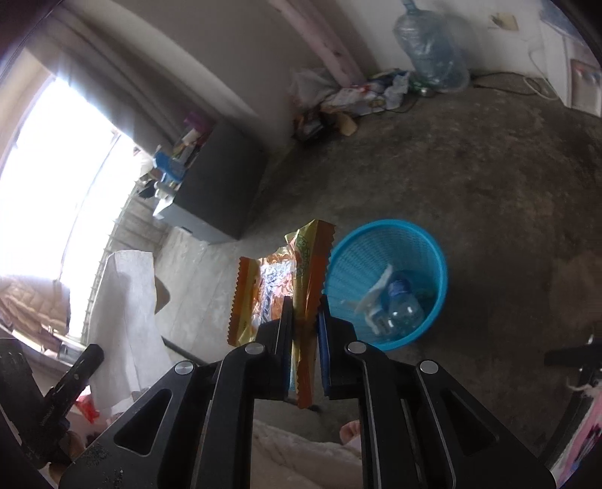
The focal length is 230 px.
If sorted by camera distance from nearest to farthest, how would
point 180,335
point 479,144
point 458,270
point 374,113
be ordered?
point 458,270
point 479,144
point 374,113
point 180,335

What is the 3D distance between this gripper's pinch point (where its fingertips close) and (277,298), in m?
0.02

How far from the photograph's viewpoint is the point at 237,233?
1.13 metres

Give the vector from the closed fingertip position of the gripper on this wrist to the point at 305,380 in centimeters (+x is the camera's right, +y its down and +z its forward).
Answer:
(-0.2, 2.6, -3.2)

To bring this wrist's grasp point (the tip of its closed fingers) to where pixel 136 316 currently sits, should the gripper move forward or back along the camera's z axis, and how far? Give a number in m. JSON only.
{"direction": "forward", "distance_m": 0.035}

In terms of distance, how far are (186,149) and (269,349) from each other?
1.21 metres

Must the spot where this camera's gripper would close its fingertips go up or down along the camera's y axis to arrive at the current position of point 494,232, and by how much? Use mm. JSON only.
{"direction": "up", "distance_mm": 78}

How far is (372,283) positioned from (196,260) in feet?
3.84

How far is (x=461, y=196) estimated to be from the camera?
0.56 meters

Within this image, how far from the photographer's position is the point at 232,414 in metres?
0.05

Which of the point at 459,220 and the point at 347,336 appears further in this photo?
the point at 459,220

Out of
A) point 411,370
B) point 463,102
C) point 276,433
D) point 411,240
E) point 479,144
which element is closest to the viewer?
point 411,370

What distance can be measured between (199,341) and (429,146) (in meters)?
1.32

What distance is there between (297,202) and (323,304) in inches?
35.48

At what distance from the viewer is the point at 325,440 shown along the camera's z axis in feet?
1.57

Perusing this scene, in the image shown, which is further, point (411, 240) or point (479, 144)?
point (479, 144)

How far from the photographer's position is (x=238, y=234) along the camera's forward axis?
1.13m

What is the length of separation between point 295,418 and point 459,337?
51.4 cm

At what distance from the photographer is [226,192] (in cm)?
107.3

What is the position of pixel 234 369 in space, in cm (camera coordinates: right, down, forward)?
(-2.4, 3.9, 6.5)

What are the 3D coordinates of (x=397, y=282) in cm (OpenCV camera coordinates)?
(19.6, 7.4, 47.6)

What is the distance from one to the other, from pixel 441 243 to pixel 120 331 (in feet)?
2.19

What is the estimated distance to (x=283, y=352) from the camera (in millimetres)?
79

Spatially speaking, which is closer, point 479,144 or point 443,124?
point 479,144

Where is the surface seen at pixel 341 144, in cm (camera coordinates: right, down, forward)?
(15.3, -47.5, 97.7)

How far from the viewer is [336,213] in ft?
2.68

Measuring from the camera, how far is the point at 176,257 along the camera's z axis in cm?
162.5
